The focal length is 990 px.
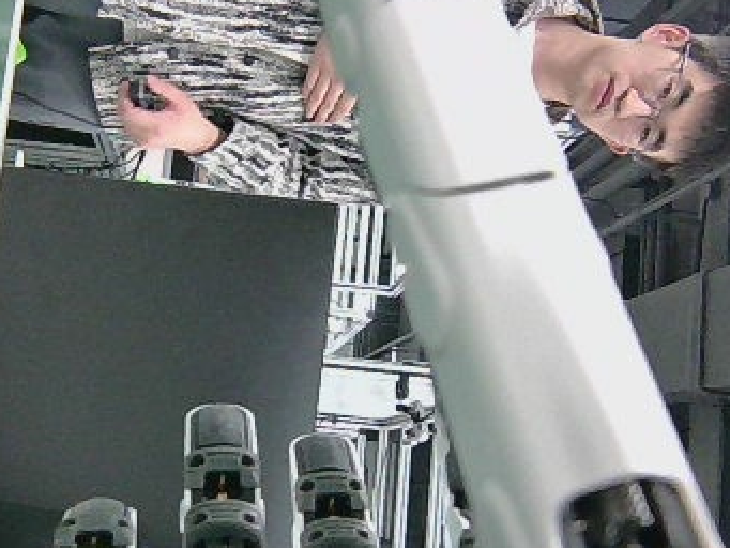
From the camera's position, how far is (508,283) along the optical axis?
85mm

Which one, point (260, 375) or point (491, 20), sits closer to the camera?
point (491, 20)

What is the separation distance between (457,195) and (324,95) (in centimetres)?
134.3

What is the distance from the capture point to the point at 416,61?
0.311 feet

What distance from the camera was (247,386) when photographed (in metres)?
0.569

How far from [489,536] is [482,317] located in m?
0.018

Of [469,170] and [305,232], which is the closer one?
[469,170]

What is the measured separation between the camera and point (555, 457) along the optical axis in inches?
3.06

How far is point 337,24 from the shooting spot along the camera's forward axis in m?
0.104

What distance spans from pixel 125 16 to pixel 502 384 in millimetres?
1395

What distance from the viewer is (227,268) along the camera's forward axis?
571 mm

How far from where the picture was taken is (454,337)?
0.087 metres

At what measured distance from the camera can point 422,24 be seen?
0.096 meters

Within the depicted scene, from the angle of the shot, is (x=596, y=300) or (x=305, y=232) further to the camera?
(x=305, y=232)

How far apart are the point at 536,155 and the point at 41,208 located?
0.516 m

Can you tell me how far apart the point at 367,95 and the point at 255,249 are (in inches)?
18.85

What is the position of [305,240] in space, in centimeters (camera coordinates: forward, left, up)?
(57.9, 3.5, 1.9)

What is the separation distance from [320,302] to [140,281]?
10.5cm

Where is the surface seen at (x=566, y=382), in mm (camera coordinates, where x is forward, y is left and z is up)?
(81, -16, -9)

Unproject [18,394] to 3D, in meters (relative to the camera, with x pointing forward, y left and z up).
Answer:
(0.556, 0.200, -0.070)

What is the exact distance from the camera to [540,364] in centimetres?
8.2
